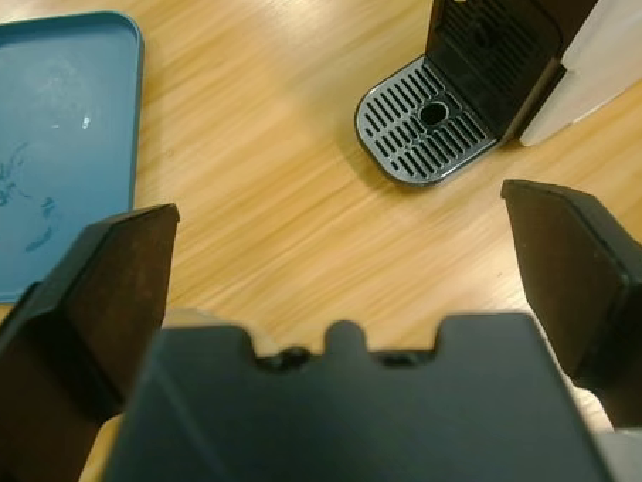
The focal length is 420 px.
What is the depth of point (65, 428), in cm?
7.5
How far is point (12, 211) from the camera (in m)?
0.324
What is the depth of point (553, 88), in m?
0.230
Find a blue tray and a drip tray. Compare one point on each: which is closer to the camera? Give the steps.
Blue tray: at (36, 142), depth ≈ 33.7 cm
Drip tray: at (415, 128), depth ≈ 29.0 cm
Compare the depths: 29.0 < 33.7
Closer to the camera: drip tray
